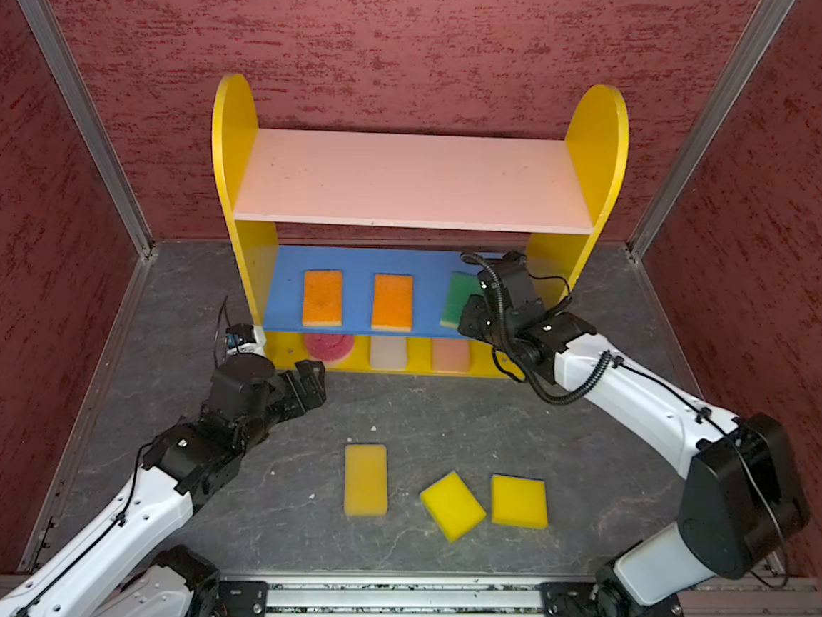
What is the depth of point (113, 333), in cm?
112.7
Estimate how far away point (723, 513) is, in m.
0.45
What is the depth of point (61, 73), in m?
0.92
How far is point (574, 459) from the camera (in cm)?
91.1
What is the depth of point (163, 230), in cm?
125.5
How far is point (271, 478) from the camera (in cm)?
88.0
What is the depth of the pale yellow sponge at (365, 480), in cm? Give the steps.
Real size ≈ 11.8 cm
Edges: (365, 443), (365, 516)
Apparent size = 516 - 443 = 73 px
Focal length ≈ 520 px
Depth = focal length × real size / apparent size = 520 × 11.8 / 73 = 84.1 cm
